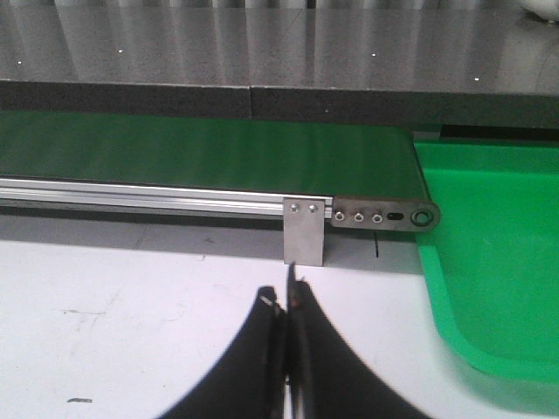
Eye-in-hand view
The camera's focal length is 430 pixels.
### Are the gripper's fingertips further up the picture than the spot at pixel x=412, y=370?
Yes

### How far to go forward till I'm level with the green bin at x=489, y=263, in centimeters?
Approx. 23.4 cm

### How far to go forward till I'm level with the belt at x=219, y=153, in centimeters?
Approx. 29.2 cm

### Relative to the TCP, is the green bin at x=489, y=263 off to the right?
Yes

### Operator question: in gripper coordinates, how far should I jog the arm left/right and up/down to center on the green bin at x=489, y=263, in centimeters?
17.9 cm to the right, 11.2 cm down

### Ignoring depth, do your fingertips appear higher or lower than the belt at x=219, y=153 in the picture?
Lower

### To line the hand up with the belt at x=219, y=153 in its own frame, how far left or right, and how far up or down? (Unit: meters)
0.059 m to the left, 0.029 m down

